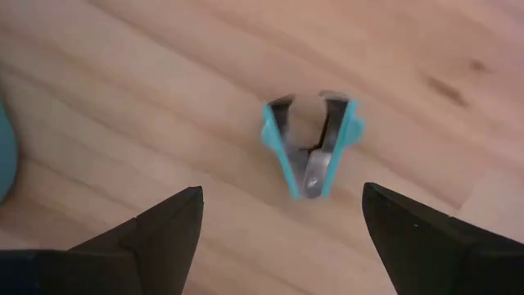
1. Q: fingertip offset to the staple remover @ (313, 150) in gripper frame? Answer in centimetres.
Right 1.7 cm / up 0.8 cm / forward 3.1 cm.
